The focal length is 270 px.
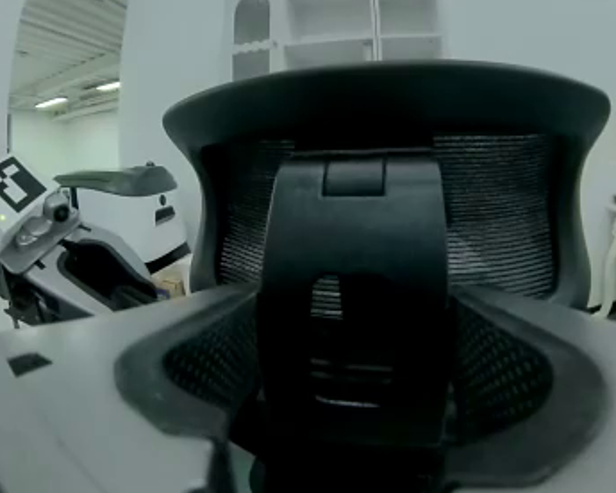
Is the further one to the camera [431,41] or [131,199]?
[131,199]

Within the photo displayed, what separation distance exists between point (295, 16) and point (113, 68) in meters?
3.62

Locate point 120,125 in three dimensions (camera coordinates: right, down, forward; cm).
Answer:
(-131.4, -71.6, 156.4)

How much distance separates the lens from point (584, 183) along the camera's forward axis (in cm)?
98.9

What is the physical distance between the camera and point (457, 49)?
0.83m

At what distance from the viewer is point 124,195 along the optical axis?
3.523 feet

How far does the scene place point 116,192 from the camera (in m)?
1.06

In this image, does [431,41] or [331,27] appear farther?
[331,27]

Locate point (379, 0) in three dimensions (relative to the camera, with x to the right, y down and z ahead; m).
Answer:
(0.280, -1.032, 0.799)

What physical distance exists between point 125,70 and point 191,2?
0.68m

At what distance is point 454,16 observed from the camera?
78.1 centimetres

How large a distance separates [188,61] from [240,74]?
0.51 metres

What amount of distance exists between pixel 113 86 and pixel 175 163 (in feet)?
11.81

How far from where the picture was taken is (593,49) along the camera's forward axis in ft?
2.13

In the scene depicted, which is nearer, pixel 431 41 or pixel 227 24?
pixel 431 41

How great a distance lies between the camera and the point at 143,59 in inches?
53.46

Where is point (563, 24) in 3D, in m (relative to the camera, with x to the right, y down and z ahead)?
(1.278, -1.013, 0.651)

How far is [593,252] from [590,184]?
0.42 m

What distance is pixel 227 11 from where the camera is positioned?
919 millimetres

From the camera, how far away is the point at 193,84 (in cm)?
128.3

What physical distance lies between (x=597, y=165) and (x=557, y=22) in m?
0.83
